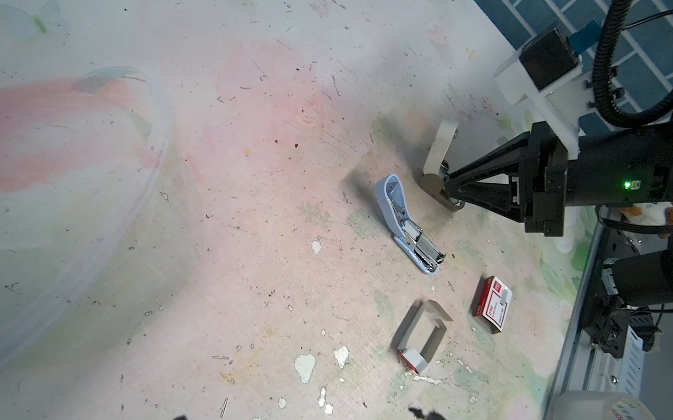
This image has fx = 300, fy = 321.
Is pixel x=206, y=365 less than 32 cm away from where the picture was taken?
yes
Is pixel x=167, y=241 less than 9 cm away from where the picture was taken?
no
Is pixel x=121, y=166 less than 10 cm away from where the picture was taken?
no
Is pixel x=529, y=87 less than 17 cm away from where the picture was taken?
no
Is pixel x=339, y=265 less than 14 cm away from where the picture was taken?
no
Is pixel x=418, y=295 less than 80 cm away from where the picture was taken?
yes
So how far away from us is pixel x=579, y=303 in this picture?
42.8 cm
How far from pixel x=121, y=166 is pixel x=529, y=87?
32.5 cm
